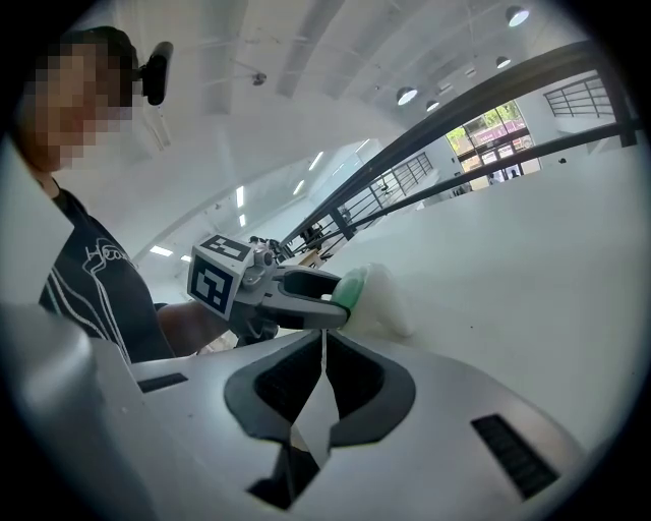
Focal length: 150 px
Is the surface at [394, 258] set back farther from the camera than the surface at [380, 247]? No.
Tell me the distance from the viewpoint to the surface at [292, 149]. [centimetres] 271.8
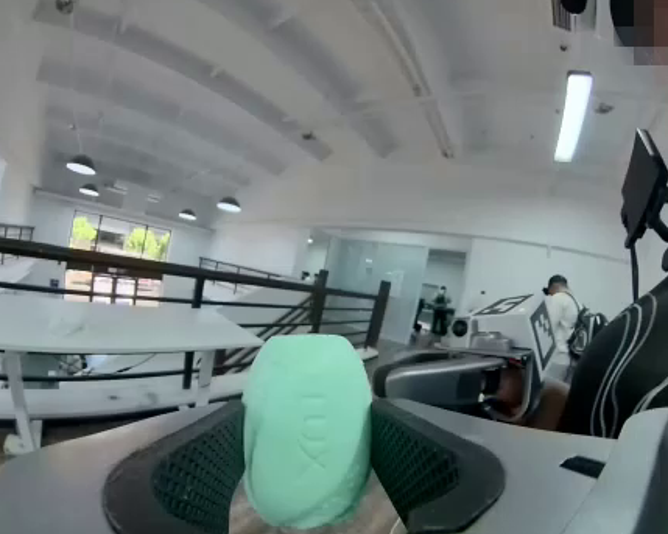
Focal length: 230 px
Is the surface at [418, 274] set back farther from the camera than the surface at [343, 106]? Yes.
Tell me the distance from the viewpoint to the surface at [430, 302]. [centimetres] 805.5
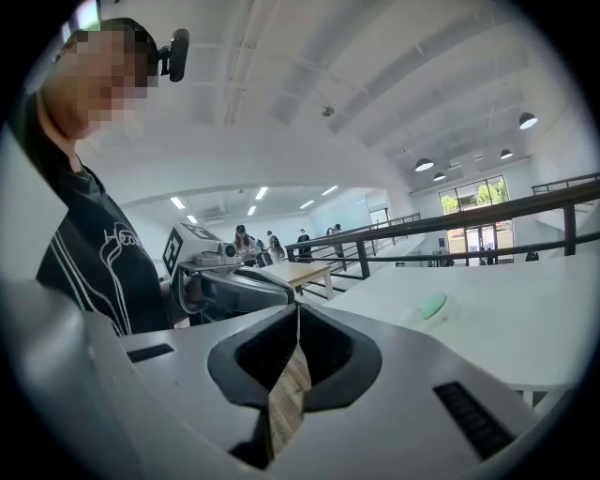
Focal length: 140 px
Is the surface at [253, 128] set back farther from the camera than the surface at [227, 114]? Yes.
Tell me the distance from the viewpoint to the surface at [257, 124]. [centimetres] 246.5
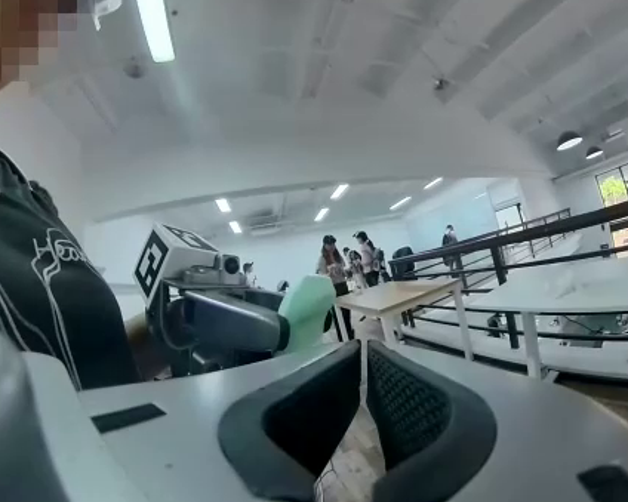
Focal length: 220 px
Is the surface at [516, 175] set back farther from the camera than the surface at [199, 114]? Yes.
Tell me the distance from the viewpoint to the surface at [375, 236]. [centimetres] 695.7
